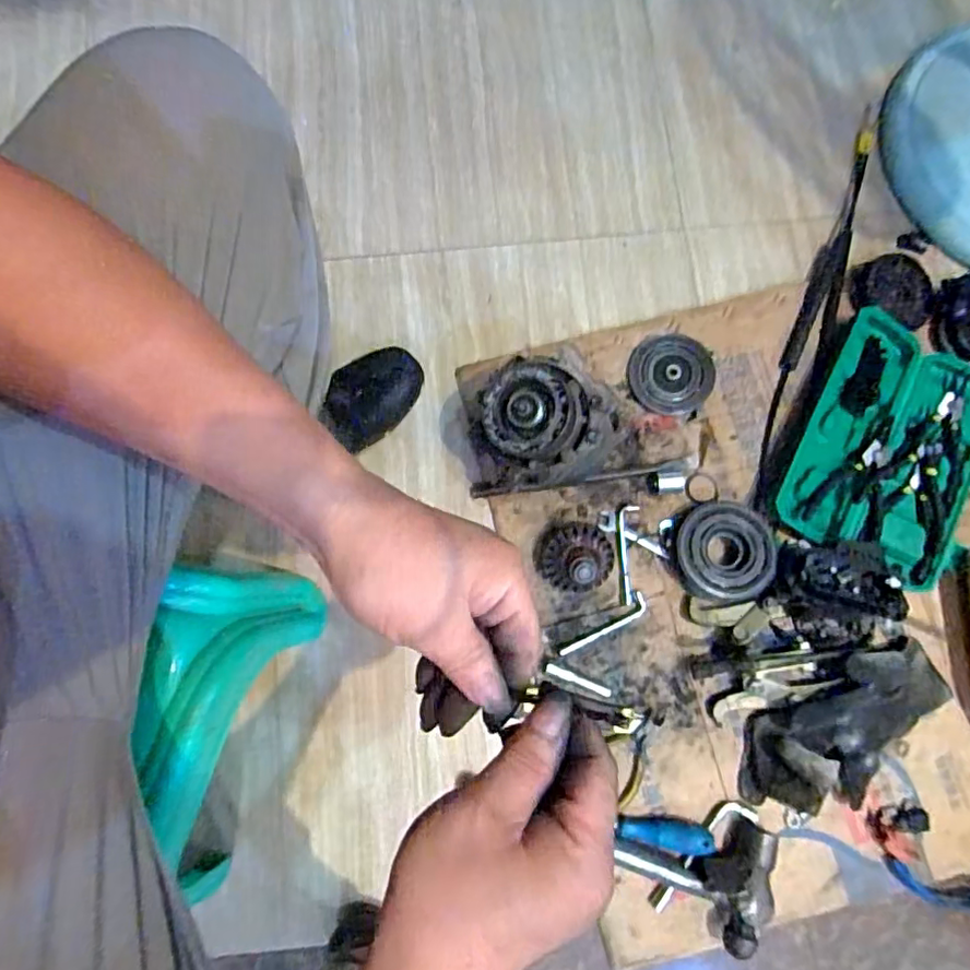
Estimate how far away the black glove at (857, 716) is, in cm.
67.3
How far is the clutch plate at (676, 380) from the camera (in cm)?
78.3
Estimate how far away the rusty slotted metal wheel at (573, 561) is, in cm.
70.5
